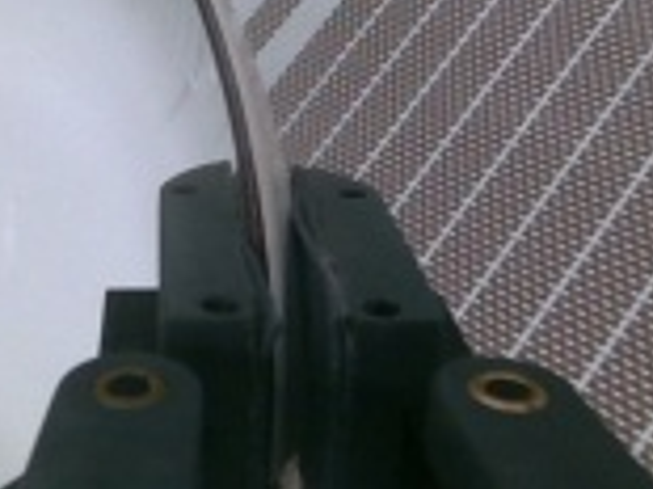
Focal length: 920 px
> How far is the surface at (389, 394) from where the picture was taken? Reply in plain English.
It's roughly 8.0 centimeters from the lens.
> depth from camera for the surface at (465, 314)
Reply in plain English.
The surface at (465, 314) sits about 18.2 centimeters away.
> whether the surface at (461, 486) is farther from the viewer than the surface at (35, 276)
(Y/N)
N
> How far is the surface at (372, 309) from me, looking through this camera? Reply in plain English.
Around 8.2 centimeters.
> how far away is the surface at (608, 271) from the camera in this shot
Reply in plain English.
I'd estimate 17.6 centimeters.
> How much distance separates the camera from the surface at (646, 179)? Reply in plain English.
The camera is 18.2 centimeters from the surface at (646, 179).
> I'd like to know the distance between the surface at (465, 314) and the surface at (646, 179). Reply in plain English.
The distance is about 4.2 centimeters.
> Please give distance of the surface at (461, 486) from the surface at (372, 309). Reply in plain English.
Roughly 1.9 centimeters.
